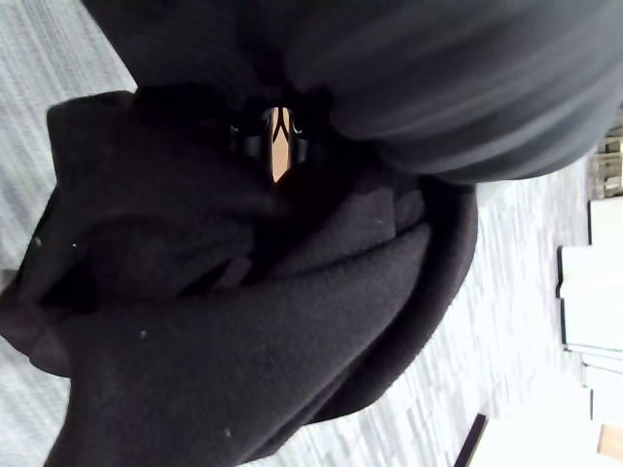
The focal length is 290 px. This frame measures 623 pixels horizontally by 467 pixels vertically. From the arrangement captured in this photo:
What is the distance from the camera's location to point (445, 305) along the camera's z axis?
0.246 feet

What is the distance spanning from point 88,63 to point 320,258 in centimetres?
68.3

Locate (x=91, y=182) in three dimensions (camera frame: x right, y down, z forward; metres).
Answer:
(-0.052, -0.014, 0.067)

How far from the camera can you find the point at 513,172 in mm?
64

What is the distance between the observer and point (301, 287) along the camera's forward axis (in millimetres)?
63

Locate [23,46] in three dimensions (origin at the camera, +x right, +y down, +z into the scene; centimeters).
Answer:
(-46.9, -31.3, 45.4)

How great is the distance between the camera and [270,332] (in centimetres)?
6.0

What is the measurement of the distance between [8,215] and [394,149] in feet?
2.091

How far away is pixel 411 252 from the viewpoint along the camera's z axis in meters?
0.072

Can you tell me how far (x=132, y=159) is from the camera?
0.068 meters

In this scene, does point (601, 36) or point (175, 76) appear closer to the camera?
point (601, 36)

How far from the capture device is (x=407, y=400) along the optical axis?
1.270m

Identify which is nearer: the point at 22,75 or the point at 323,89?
the point at 323,89

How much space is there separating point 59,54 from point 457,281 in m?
0.706

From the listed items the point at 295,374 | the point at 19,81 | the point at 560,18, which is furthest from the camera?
the point at 19,81

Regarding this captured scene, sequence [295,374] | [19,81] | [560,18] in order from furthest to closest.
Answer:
[19,81] → [295,374] → [560,18]

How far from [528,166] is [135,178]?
8.6 cm

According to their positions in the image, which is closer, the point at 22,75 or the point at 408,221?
the point at 408,221

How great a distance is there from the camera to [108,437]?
0.055 m

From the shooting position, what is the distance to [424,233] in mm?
74

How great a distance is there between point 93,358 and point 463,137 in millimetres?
85

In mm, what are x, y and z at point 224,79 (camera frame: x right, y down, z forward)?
(-22, -38, 69)
